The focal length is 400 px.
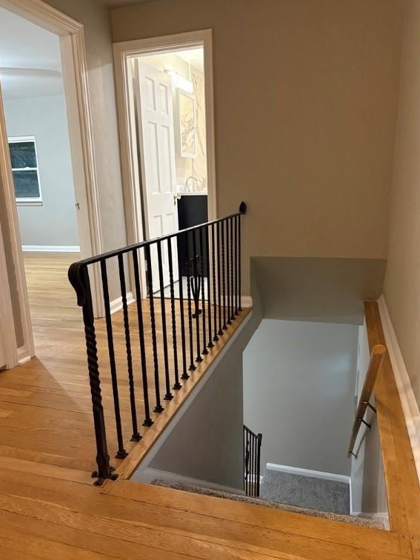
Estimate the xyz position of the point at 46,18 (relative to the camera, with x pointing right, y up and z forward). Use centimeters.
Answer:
(-107, 172, 259)

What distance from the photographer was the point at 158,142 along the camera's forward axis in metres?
3.96

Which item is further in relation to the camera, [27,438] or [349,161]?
[349,161]

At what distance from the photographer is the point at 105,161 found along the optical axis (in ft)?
11.0

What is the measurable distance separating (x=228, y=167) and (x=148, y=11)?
140cm

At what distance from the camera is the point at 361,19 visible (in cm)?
282

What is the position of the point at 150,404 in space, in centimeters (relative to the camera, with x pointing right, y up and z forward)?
(-31, -65, 207)

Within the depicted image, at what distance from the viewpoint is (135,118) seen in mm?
3615

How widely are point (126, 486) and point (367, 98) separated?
9.77 ft

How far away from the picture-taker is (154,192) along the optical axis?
3932mm

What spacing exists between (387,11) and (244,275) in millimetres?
2192

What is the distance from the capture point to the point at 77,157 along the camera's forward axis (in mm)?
3118

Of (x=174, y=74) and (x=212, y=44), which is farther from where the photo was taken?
(x=174, y=74)

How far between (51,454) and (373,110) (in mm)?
3038

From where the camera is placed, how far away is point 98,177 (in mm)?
3273

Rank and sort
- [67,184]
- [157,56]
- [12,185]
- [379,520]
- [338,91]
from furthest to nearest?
[67,184] > [157,56] > [338,91] > [12,185] > [379,520]

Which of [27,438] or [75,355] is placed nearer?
[27,438]

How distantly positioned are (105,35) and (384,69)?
7.24 ft

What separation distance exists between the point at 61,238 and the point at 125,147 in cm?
363

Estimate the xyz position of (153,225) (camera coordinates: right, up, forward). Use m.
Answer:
(-0.56, 0.54, 3.92)

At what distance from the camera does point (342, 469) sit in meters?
6.06

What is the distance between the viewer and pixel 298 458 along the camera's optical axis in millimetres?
6270

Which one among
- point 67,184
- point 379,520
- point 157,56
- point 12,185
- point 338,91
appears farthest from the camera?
point 67,184
